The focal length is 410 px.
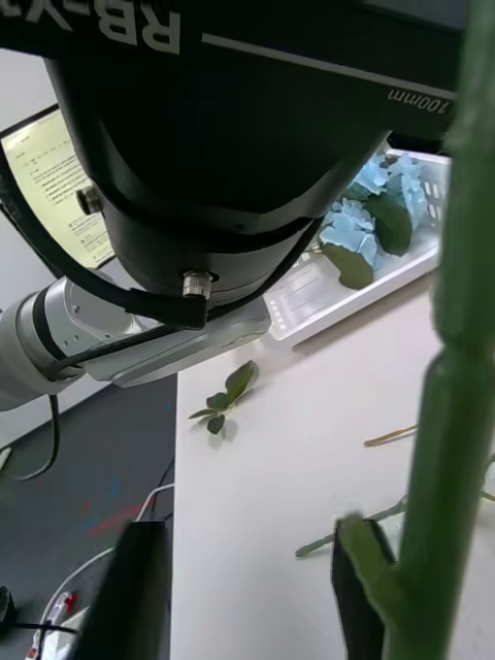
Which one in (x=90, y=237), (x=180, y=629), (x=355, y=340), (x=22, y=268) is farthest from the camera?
(x=22, y=268)

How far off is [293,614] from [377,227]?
561 millimetres

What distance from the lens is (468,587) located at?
0.285 meters

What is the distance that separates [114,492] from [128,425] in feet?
1.550

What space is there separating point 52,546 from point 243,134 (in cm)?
215.9

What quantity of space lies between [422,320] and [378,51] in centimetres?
50.4

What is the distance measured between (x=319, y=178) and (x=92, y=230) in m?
1.894

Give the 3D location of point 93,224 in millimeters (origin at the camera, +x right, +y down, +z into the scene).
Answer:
(-670, -482, 1817)

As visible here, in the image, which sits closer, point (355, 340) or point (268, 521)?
point (268, 521)

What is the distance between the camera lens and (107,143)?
9.7cm

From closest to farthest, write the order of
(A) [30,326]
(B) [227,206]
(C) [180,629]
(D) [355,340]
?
(B) [227,206]
(A) [30,326]
(C) [180,629]
(D) [355,340]

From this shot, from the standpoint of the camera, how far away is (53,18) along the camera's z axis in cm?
6.7

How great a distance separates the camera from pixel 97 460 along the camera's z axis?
2159mm

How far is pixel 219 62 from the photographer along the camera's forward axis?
0.073 m

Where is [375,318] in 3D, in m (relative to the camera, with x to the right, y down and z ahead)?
(0.192, -0.019, 0.583)

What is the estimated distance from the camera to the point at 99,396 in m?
2.785

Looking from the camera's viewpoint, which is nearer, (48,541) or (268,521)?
(268,521)

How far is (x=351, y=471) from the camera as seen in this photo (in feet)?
1.340

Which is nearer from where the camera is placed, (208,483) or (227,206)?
(227,206)

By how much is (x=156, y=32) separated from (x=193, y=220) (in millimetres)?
53

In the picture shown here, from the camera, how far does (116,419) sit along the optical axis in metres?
2.409

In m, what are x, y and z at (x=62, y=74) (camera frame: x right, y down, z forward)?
(-0.036, -0.052, 0.081)

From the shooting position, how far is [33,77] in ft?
6.154
